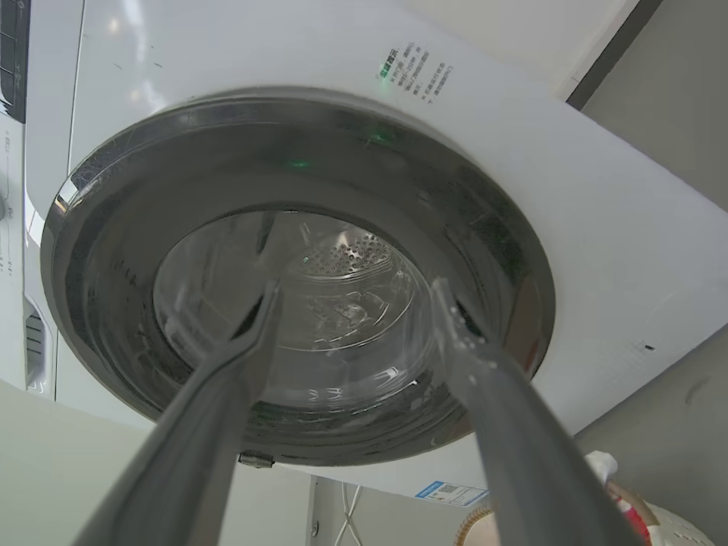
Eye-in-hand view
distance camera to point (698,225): 367 mm
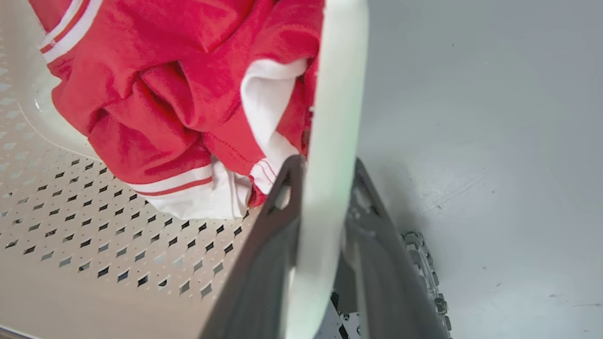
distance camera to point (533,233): 402 mm
